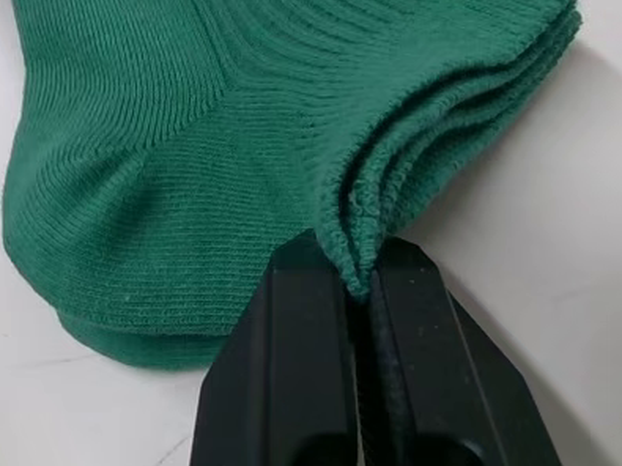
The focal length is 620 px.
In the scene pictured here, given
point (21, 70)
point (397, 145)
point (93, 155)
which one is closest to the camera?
point (397, 145)

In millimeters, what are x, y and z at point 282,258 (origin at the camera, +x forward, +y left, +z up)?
(80, 4, -3)

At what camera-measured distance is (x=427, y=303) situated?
74 millimetres

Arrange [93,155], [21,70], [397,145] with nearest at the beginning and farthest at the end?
[397,145], [93,155], [21,70]

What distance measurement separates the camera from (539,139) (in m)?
0.103

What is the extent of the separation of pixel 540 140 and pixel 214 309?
6.0 centimetres

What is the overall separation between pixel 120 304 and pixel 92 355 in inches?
0.67

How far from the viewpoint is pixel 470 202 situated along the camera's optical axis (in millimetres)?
102

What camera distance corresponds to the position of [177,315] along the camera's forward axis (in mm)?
102

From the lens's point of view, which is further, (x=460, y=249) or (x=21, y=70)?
(x=21, y=70)

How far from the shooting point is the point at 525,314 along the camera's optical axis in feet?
0.320

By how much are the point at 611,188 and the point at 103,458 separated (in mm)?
97

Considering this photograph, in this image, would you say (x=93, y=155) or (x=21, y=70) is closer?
(x=93, y=155)

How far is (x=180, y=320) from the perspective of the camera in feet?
0.335

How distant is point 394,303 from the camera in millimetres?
73

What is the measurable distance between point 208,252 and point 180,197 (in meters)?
0.012

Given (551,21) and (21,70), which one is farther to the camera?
(21,70)

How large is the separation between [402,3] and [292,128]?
3.1 cm

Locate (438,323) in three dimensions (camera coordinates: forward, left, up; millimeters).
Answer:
(71, -14, -10)

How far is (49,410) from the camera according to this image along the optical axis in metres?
0.115

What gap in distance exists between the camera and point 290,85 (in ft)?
0.366

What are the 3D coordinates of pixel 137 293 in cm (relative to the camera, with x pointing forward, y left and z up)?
(10.4, 2.9, -1.0)
